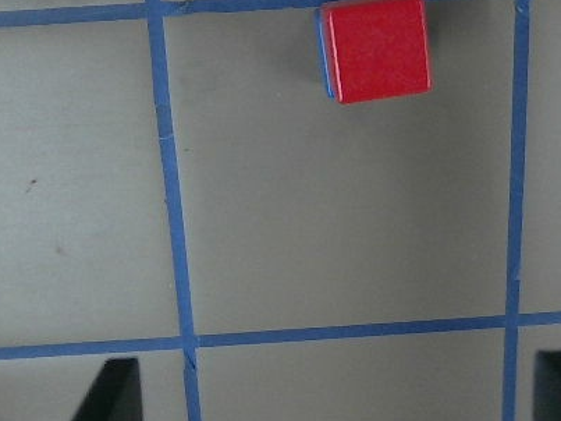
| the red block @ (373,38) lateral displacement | Right by 0.037 metres. |
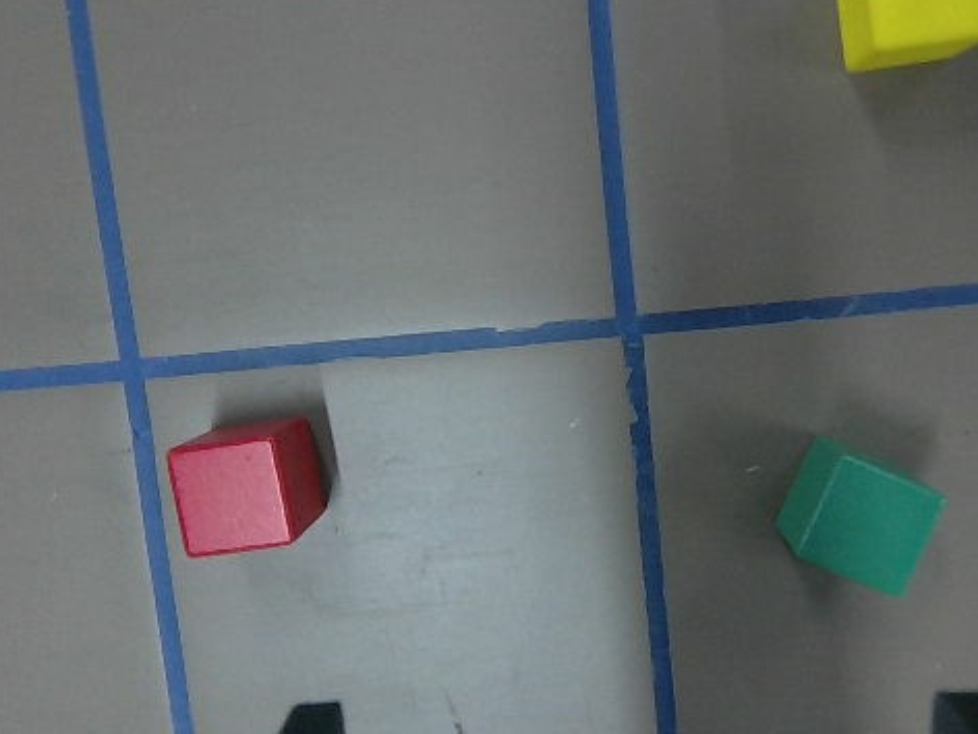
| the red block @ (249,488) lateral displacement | Left by 0.147 metres. |
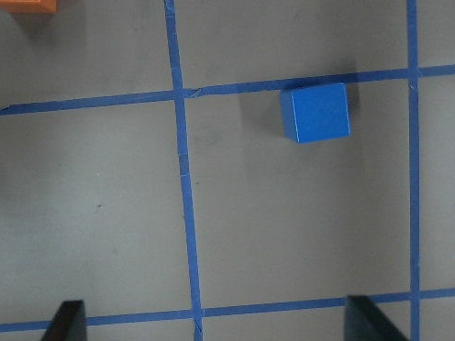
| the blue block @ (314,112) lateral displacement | Right by 0.109 metres. |
